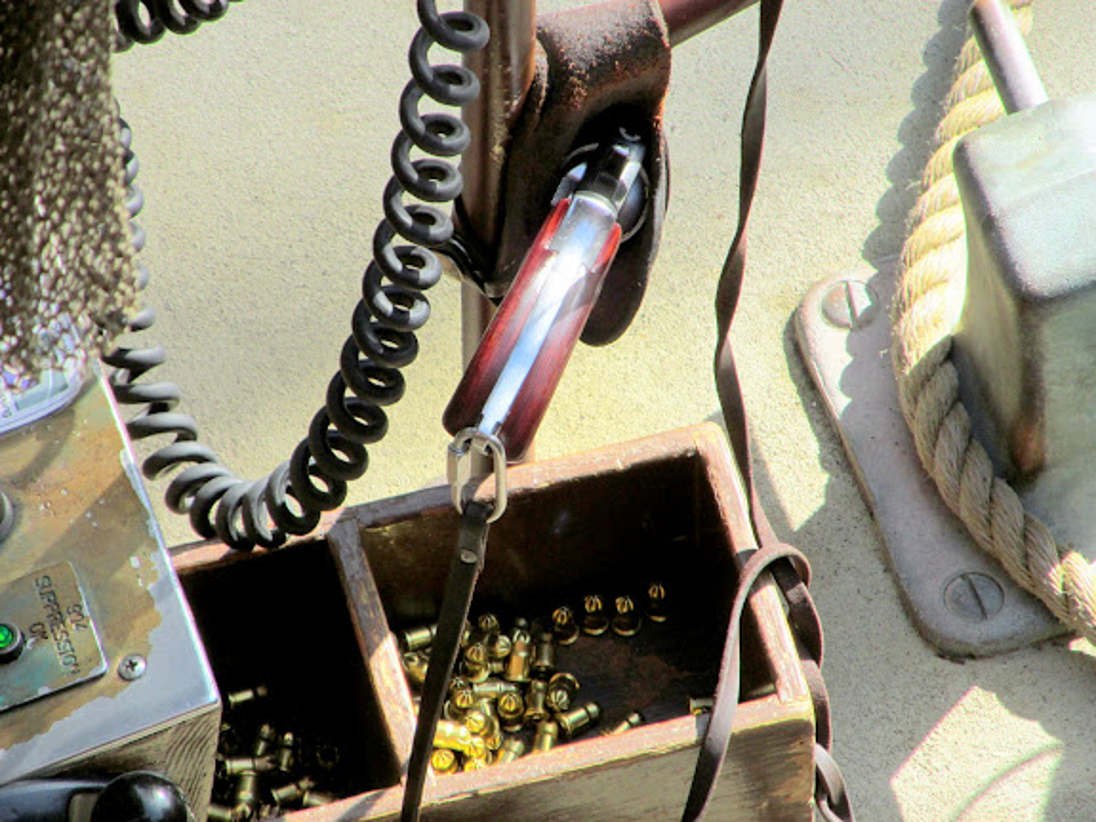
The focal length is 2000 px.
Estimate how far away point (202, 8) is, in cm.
96.5
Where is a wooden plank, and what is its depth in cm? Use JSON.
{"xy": [376, 641], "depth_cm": 99.5}
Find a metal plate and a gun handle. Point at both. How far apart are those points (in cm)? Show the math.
Metal plate: pixel (898, 477), depth ≈ 125.6 cm
Gun handle: pixel (530, 340), depth ≈ 84.8 cm
Difference across the image ≈ 23.8 cm
Depth difference = 125.6 − 84.8 = 40.8 cm
Total distance = √(difference across the image² + depth difference²) = √(23.8² + 40.8²) = 47.2 cm
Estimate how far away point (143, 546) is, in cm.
88.6
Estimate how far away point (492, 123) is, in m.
0.92
